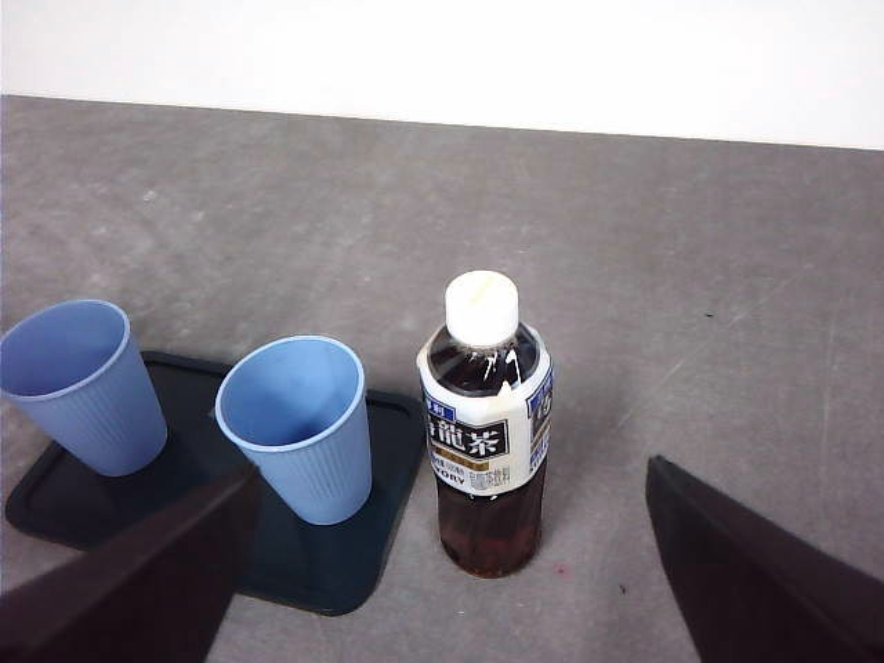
Q1. The tray at column 333, row 565: left or right of the hand?
A1. Left.

Q2. Would the tool's pointing direction hit within 2 inches of the dark oolong tea bottle at column 484, row 444?
A2. No.

Q3. What vertical jog, in the gripper's own frame, puts the fingertips in line with the tray at column 333, row 565? In inches, please. A rough figure will do. Don't use digits.
A3. Down eight inches.

Q4. How far must I push the gripper forward so the fingertips line up with the dark oolong tea bottle at column 484, row 444? In inches, please. A rough figure will do. Don't use digits.
A4. Five inches.

